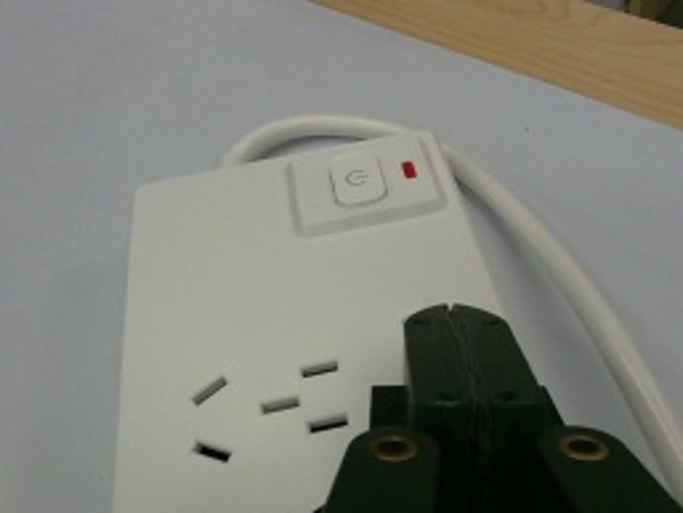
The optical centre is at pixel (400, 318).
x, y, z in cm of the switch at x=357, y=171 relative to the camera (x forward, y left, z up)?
(15.4, 1.1, 3.9)

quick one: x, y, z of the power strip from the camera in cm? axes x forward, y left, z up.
(14.3, 2.6, 1.7)

